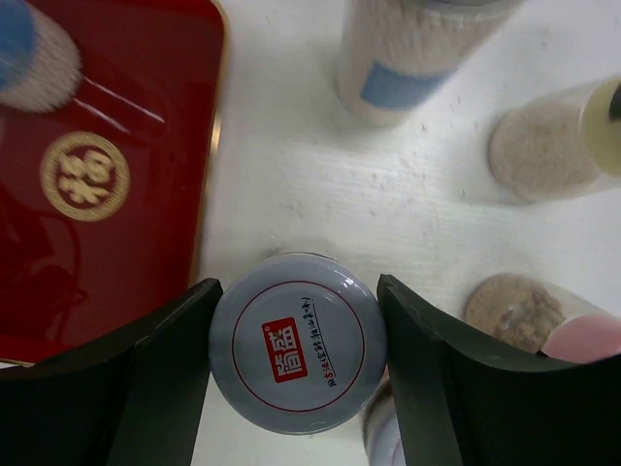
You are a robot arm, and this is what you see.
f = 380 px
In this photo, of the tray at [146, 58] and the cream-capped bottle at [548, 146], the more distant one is the tray.
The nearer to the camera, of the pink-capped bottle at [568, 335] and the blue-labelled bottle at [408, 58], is the blue-labelled bottle.
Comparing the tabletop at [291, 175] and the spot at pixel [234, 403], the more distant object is the tabletop at [291, 175].
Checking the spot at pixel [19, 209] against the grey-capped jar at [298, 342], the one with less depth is the grey-capped jar at [298, 342].
